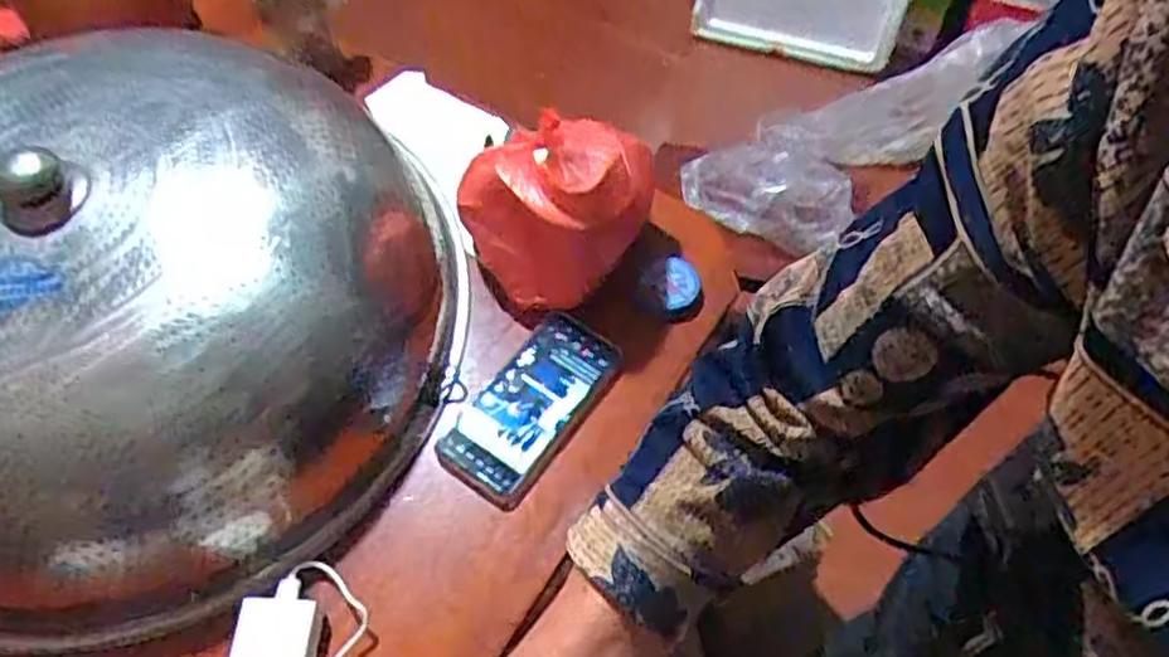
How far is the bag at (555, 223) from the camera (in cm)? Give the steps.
Edge pixels: (550, 109), (550, 310)
Physical size across the line of sight: about 17.2 cm
Apparent size = 310 - 109 = 201 px
Focal length: about 870 px
Depth = focal length * physical size / apparent size = 870 * 17.2 / 201 = 74.4 cm
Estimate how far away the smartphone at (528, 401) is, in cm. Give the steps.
Edge pixels: (589, 328), (467, 486)
Physical size across the line of sight: about 16.5 cm
Apparent size = sqrt((589 - 467)^2 + (486 - 328)^2) = 200 px
Depth = focal length * physical size / apparent size = 870 * 16.5 / 200 = 71.8 cm
